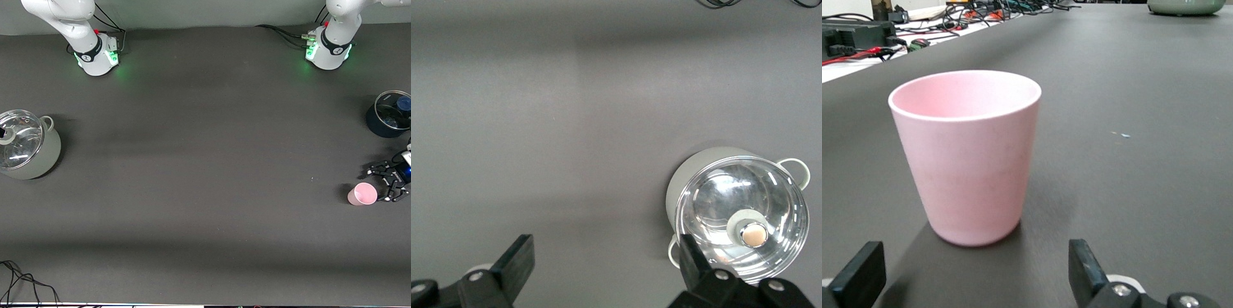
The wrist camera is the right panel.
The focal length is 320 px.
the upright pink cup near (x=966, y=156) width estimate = 6.2cm
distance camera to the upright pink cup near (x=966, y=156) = 13.7cm
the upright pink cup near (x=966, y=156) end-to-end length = 9.9cm
